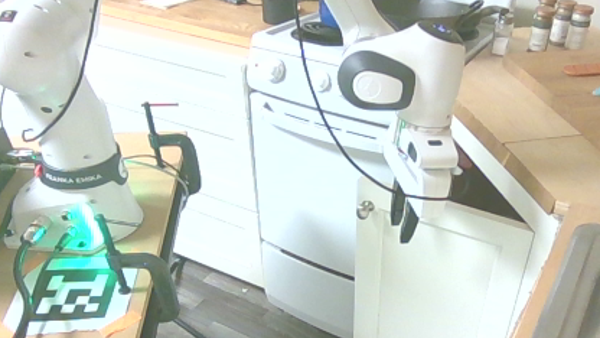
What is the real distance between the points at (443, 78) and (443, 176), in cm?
13.7
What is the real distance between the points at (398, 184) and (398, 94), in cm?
19.7
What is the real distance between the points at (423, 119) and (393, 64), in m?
0.093
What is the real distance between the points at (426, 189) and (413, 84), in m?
0.149
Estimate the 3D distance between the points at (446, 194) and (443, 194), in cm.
0.5
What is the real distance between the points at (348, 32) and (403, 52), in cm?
13.5
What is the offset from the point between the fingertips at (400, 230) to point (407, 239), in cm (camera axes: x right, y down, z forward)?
1.1, 1.5, -2.5
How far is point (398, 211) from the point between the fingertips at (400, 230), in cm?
3.3
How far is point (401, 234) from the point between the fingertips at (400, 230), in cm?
3.7
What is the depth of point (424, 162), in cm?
80.7
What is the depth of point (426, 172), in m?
0.819
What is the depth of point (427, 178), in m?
0.819
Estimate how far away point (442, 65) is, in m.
0.774
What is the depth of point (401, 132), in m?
0.844
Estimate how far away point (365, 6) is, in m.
0.845
